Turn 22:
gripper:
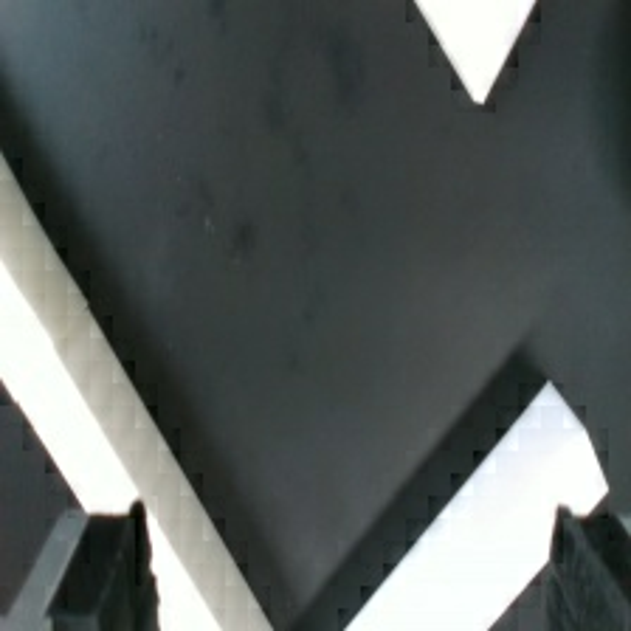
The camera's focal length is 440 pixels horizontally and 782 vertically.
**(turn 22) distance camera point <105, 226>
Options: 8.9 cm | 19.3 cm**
19.3 cm

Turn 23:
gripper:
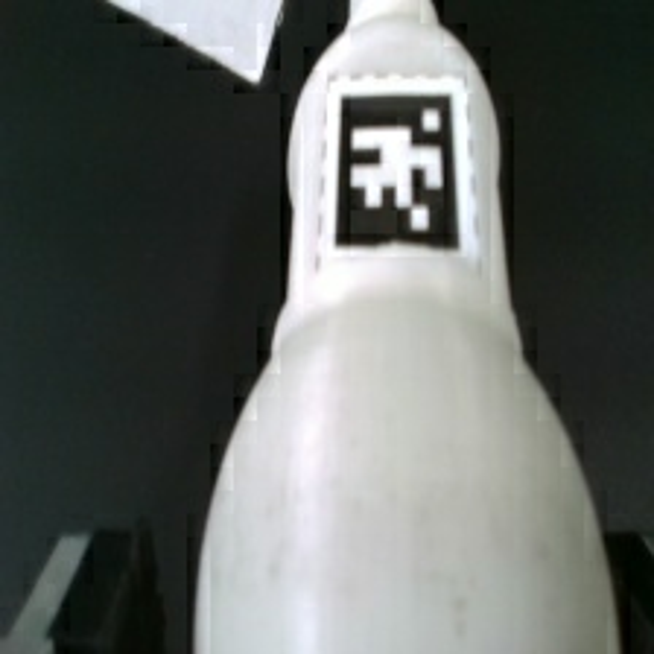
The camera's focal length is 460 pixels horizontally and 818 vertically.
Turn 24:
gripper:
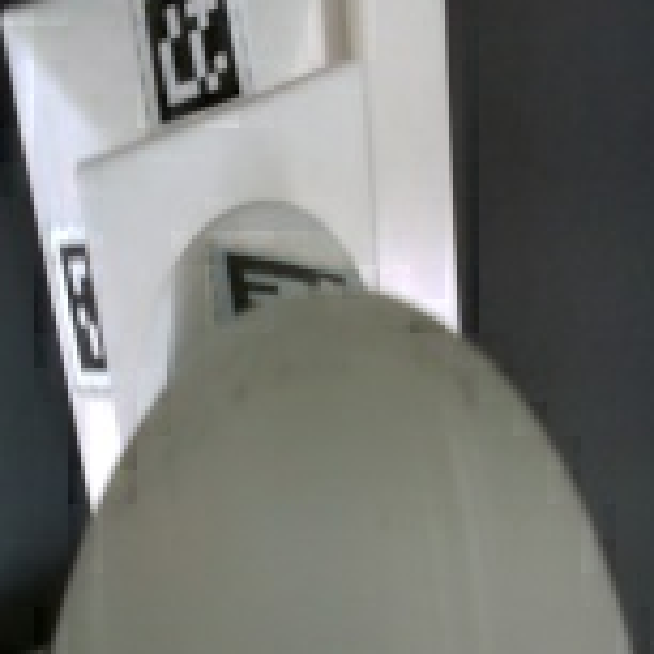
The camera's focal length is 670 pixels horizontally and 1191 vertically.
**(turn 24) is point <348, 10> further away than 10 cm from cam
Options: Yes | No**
Yes

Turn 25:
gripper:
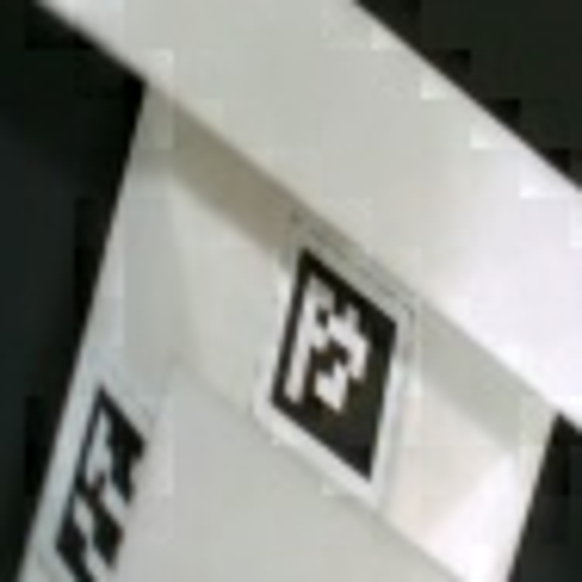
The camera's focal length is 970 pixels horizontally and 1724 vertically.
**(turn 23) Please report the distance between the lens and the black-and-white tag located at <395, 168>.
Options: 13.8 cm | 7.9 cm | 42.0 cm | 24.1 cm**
7.9 cm

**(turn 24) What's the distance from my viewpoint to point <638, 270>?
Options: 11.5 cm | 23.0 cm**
23.0 cm

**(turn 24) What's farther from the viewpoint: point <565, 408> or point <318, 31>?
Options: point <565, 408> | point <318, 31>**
point <565, 408>

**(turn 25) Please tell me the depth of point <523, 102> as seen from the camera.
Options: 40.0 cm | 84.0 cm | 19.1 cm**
19.1 cm

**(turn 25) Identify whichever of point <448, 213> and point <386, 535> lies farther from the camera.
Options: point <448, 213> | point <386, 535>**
point <448, 213>

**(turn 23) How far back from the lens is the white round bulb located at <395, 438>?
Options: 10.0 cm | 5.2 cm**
5.2 cm

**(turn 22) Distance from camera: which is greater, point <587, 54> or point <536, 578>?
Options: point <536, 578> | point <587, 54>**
point <536, 578>

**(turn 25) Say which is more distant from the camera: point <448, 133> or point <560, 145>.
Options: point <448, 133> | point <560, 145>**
point <560, 145>

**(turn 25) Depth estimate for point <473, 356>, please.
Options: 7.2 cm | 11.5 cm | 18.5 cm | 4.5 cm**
18.5 cm

